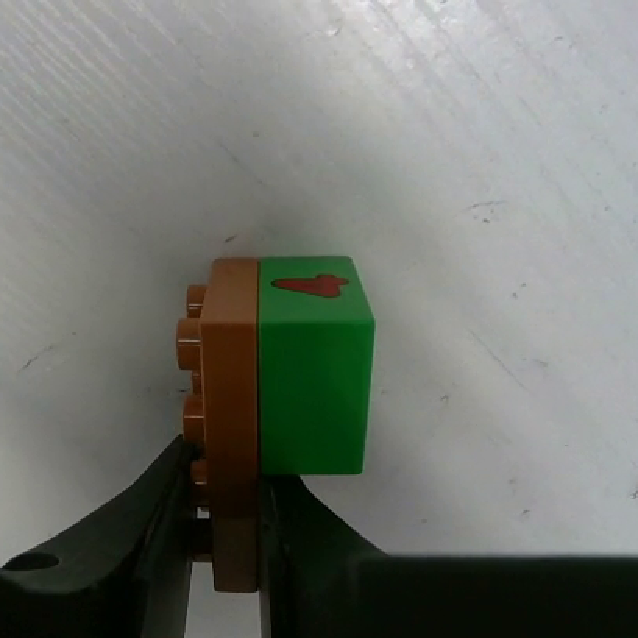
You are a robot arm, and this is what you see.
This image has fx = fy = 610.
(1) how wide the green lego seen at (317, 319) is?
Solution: ~1.9 centimeters
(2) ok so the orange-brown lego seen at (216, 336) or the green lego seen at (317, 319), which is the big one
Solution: the orange-brown lego
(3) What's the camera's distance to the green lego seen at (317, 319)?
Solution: ~10.1 centimeters
